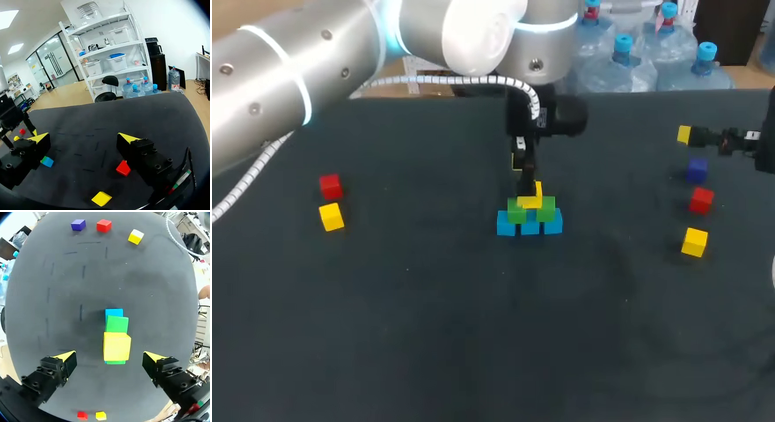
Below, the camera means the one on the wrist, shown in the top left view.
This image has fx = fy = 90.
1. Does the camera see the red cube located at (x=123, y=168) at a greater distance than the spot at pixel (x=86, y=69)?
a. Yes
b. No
b
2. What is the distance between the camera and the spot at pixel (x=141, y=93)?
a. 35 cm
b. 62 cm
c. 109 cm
c
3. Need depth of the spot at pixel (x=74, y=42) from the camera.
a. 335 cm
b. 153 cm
b
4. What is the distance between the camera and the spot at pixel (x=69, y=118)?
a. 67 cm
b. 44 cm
b
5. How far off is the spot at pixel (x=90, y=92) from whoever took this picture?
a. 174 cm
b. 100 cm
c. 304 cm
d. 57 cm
a
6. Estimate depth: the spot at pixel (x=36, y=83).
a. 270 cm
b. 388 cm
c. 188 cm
b
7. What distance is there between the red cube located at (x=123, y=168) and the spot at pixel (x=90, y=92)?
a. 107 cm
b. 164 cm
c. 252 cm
b
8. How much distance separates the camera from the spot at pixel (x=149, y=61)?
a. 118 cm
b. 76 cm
a
